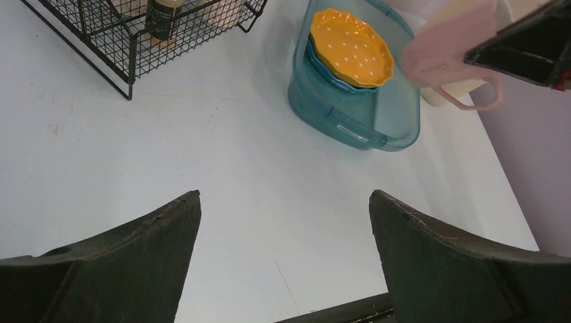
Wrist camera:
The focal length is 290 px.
[request] Are the gripper fingertips closer than 0.2 metres to the pink mug?
[reply] no
[request] How far left/right must the TCP travel to sit in line with the blue dish at (339, 83)? (in metres) No need to be exact.
[reply] My estimate is 0.10 metres right.
[request] How far must I push the gripper forward so the fingertips line up with the blue dish at (339, 83)? (in metres) No need to be exact.
[reply] Looks like 0.38 metres.
